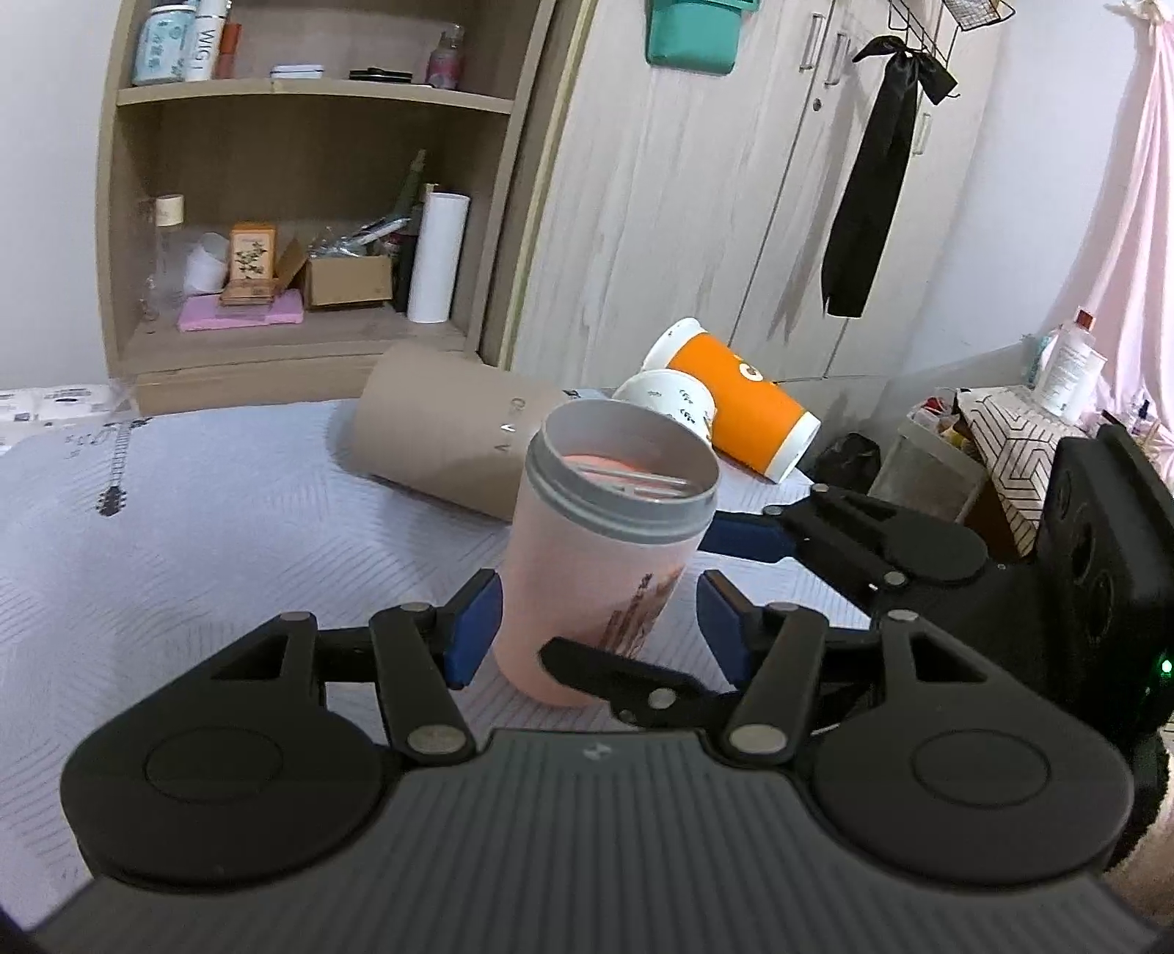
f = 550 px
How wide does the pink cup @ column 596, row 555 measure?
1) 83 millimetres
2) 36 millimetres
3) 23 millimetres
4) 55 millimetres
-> 4) 55 millimetres
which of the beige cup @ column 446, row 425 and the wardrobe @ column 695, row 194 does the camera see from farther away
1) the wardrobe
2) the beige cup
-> 1) the wardrobe
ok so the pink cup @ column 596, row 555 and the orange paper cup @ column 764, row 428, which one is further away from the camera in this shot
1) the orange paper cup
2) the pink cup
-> 1) the orange paper cup
